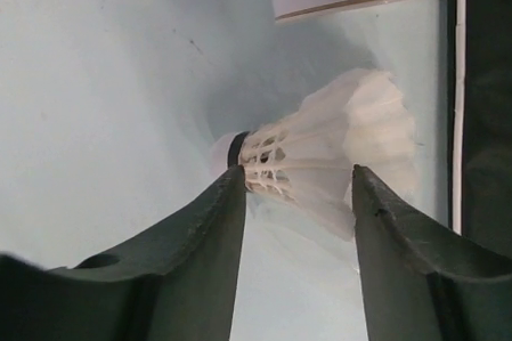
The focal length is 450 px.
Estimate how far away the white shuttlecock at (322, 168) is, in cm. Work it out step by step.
True span ~ 6.1 cm
Edges: (268, 197), (414, 121)
Apparent span = sqrt((414 - 268)**2 + (197 - 121)**2) = 165 px
Depth = focal length * true span / apparent span = 450 * 6.1 / 165 = 16.6 cm
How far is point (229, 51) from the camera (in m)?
0.198
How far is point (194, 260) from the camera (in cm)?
7.8
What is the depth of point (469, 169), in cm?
17.1
